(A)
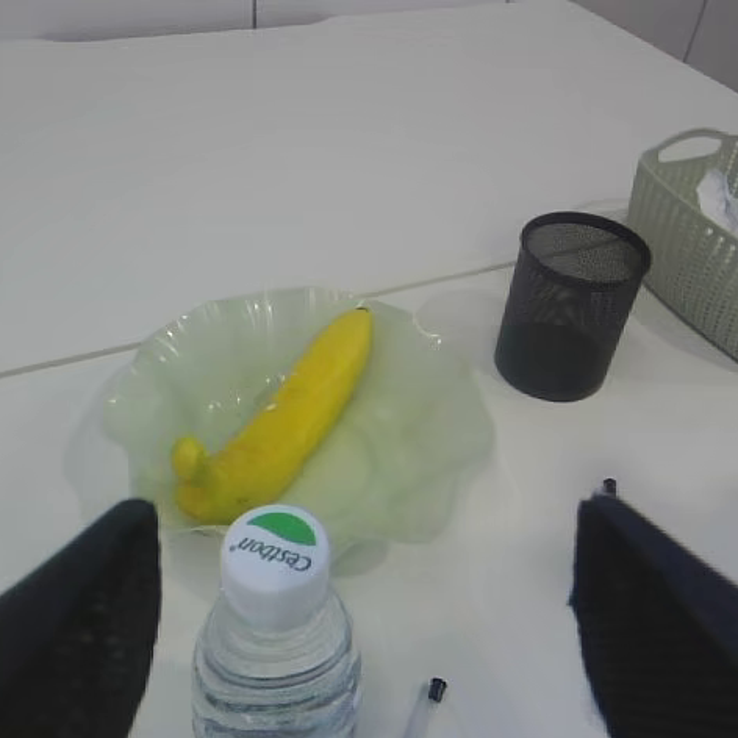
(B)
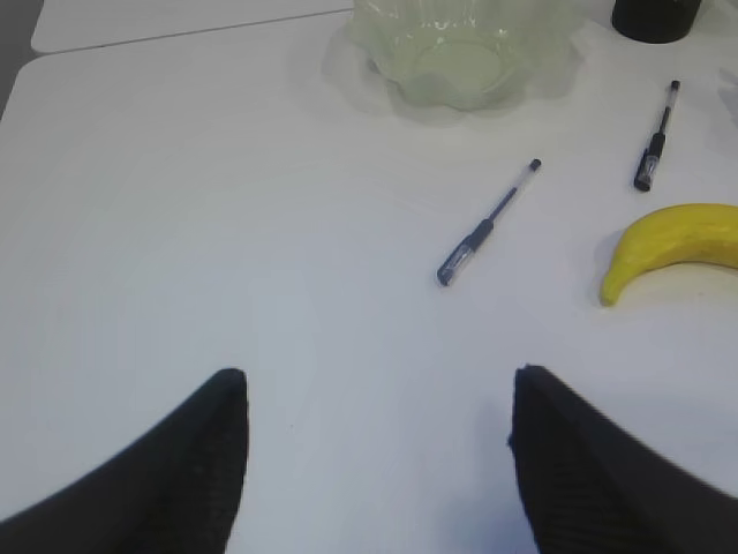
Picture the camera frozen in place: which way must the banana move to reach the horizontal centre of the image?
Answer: left
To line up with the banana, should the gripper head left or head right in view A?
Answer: left
